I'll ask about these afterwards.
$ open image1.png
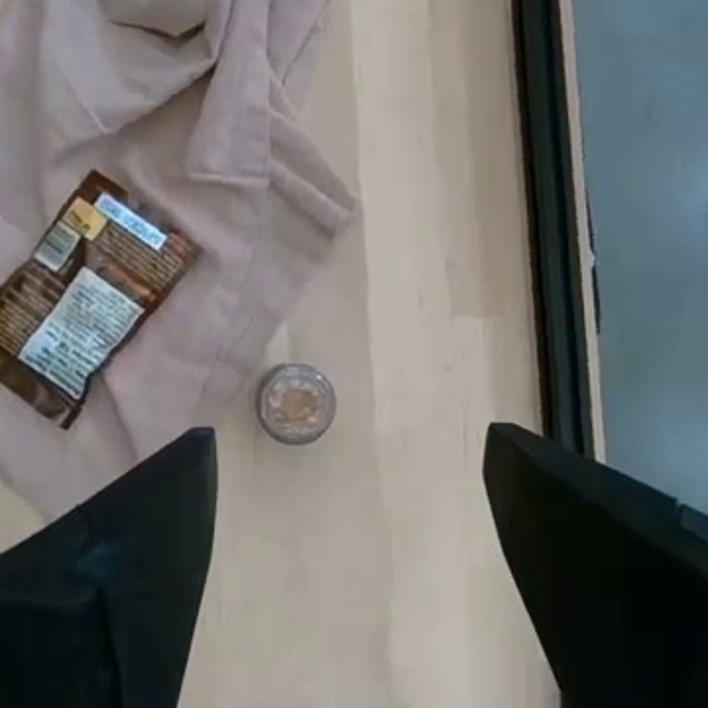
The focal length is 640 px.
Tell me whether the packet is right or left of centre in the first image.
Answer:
left
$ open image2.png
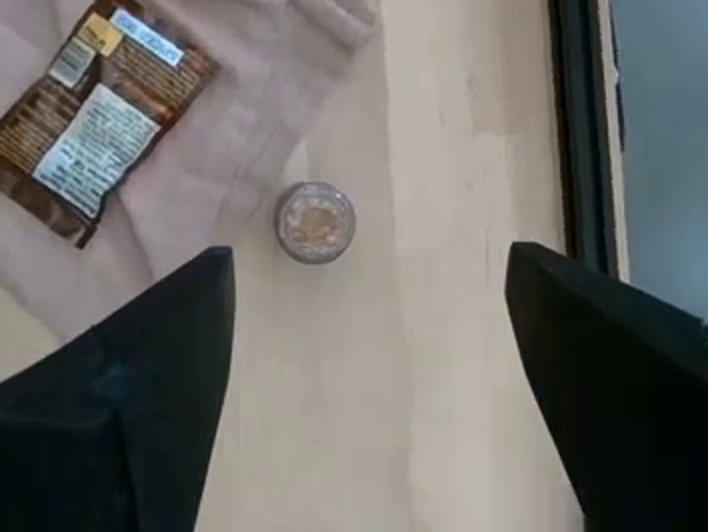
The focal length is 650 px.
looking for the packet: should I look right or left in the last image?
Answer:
left
